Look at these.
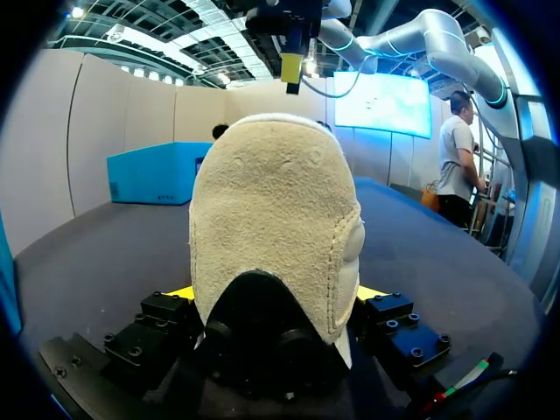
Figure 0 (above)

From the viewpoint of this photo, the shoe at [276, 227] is 6.2 cm away.
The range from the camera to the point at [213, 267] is 6.7 cm.
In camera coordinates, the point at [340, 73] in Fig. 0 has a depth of 148.2 cm.
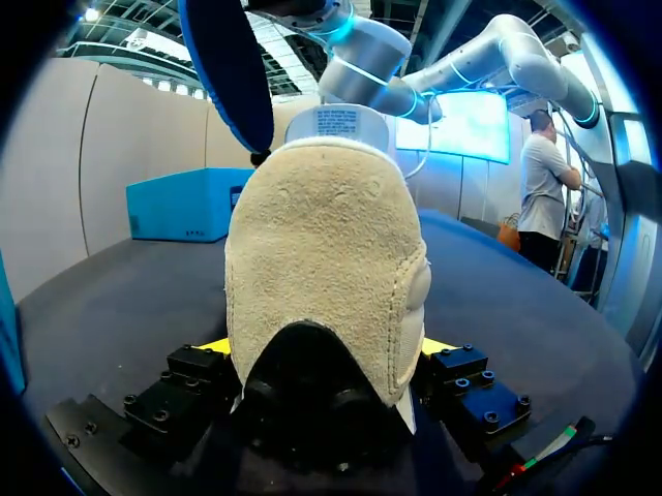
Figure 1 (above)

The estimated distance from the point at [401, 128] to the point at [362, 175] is 203.9 cm.
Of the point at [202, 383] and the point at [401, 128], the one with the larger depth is the point at [401, 128].
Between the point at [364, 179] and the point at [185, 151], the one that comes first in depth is the point at [364, 179].
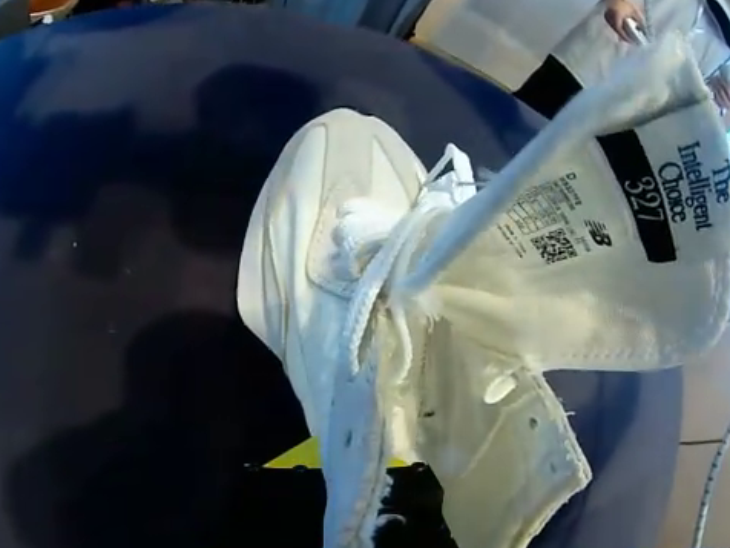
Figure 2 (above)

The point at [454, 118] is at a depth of 27.9 cm.
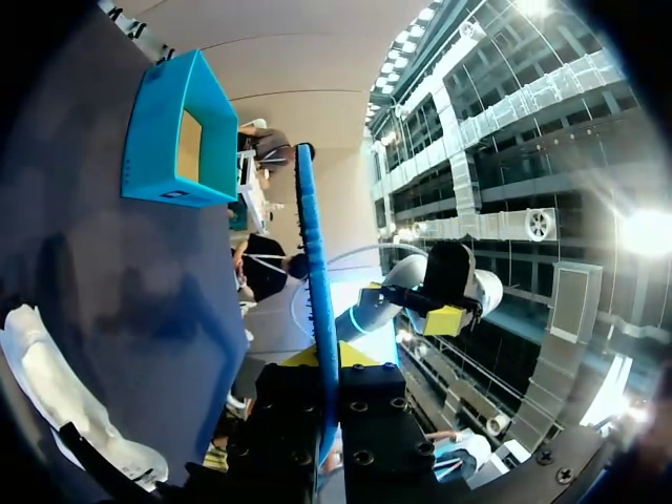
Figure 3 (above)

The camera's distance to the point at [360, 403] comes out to 6.3 cm.
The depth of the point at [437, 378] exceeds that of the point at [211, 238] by 449.9 cm.
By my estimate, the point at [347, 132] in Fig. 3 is 233.5 cm from the camera.
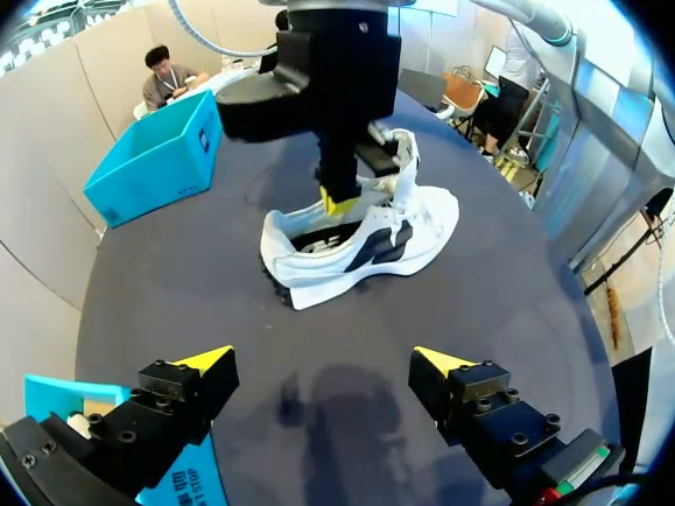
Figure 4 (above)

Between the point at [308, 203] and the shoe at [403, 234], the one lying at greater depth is the point at [308, 203].
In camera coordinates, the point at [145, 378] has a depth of 5.5 cm.
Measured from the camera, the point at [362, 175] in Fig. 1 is 6.3 cm away.
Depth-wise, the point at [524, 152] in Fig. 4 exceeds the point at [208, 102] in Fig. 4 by 140.8 cm.
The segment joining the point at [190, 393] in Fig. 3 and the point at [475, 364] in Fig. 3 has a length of 578.2 cm.
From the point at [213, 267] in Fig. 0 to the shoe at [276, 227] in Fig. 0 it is 3.0 cm.
